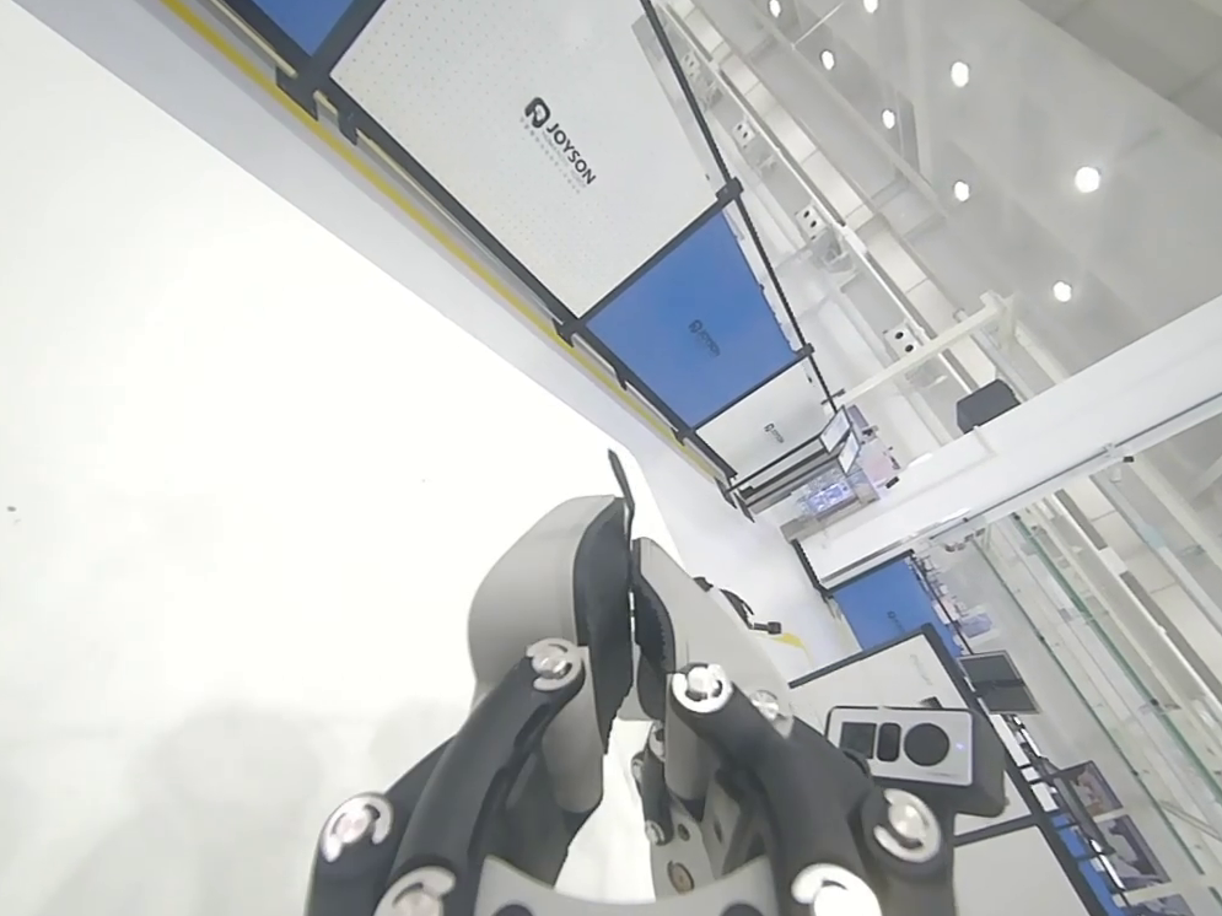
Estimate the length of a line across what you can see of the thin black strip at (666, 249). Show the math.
Real size ≈ 90.2 cm
Edges: (579, 329), (739, 184)
Size in the image = sqrt((739 - 579)^2 + (329 - 184)^2) = 216 px
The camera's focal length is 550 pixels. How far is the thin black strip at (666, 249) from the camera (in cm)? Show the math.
Depth = focal length * real size / size in the image = 550 * 90.2 / 216 = 229.7 cm
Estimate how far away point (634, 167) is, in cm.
207.6
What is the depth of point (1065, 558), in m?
4.327
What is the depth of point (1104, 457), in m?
2.892
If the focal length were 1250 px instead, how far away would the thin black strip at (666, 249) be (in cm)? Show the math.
Depth = focal length * real size / size in the image = 1250 * 90.2 / 216 = 522.0 cm
